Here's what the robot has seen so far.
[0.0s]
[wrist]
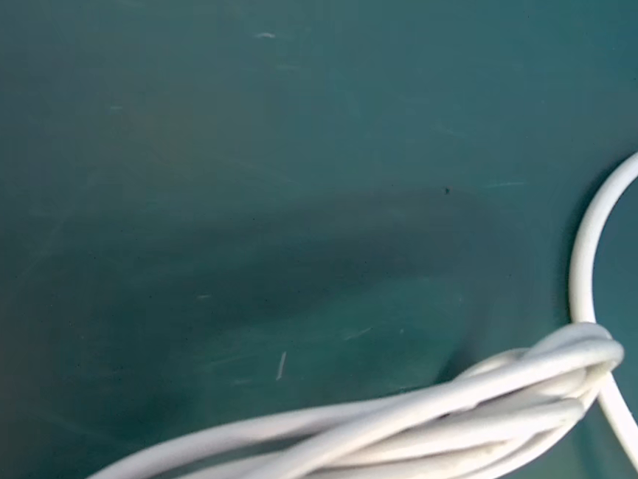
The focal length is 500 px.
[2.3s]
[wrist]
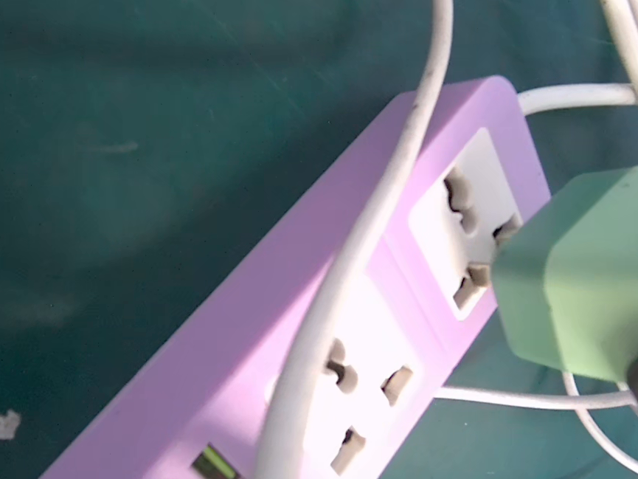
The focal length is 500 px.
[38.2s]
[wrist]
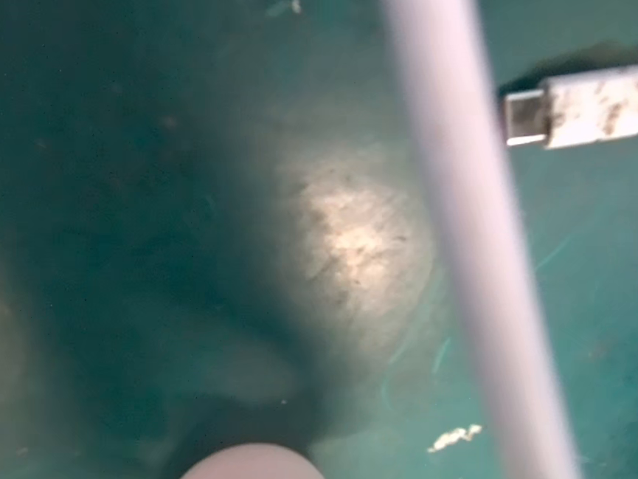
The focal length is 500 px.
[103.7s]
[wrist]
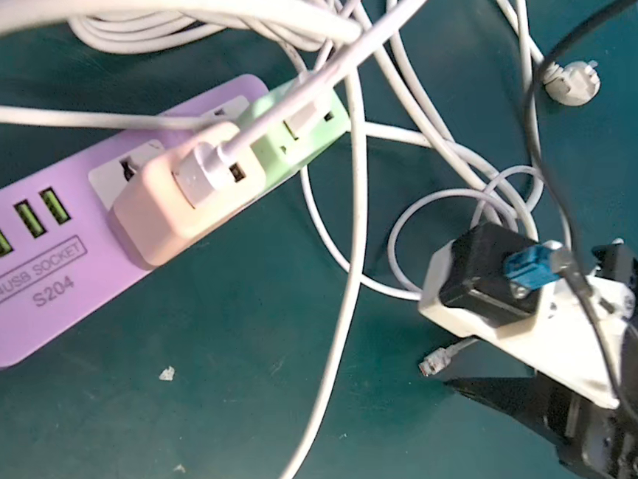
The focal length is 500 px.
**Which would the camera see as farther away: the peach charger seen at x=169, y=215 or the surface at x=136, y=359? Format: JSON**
{"estimate": "surface at x=136, y=359"}

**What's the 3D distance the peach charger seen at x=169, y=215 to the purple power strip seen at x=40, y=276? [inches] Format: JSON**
{"estimate_in": 2.1}

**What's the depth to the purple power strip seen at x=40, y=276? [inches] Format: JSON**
{"estimate_in": 6.2}

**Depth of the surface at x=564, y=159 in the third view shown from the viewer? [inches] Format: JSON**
{"estimate_in": 3.8}

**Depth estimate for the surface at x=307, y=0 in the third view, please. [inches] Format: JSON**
{"estimate_in": 2.8}

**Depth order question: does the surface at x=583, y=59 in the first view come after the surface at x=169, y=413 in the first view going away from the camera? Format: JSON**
{"estimate": true}

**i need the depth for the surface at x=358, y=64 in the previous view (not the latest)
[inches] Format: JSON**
{"estimate_in": 3.1}

